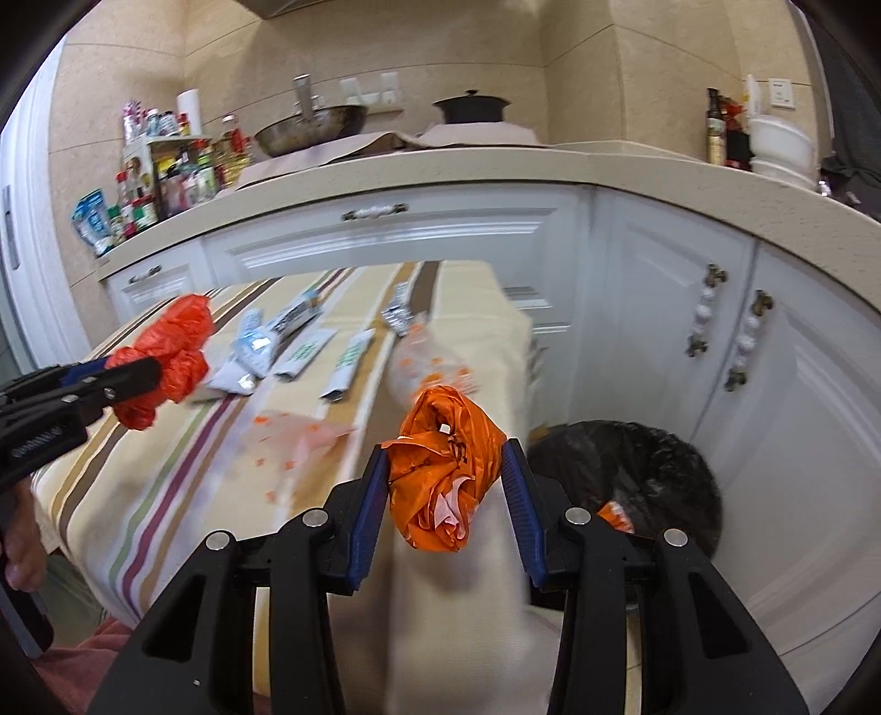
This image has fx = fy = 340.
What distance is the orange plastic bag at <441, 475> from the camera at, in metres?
Around 0.102 m.
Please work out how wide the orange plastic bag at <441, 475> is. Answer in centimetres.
Around 3.8 cm.
